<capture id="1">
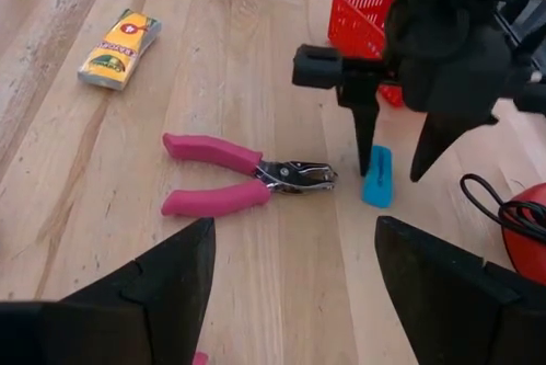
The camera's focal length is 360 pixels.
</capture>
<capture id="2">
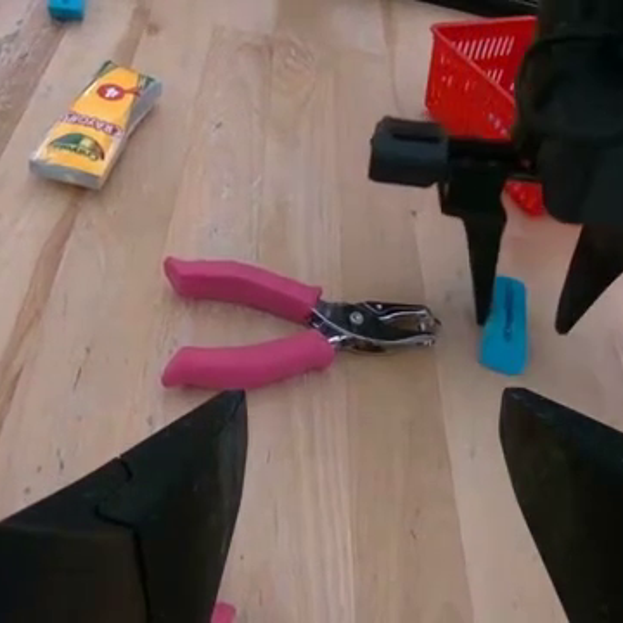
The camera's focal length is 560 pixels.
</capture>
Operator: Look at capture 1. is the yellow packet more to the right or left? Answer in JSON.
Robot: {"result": "left"}
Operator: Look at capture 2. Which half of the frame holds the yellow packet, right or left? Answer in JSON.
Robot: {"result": "left"}
